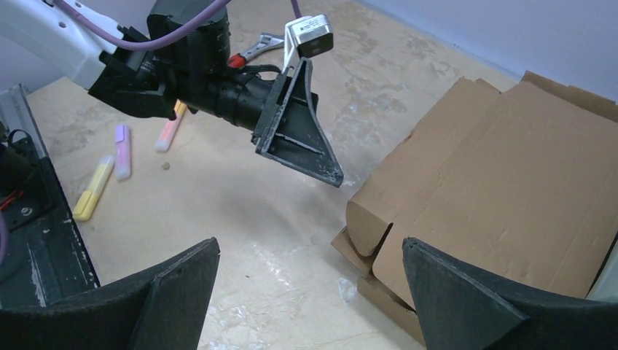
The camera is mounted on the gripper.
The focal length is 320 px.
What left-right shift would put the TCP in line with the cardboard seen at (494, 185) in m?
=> 0.209 m to the right
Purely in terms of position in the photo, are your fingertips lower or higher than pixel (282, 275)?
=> higher
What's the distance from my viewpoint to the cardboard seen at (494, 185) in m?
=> 0.362 m
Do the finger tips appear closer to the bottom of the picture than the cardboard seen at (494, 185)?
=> yes
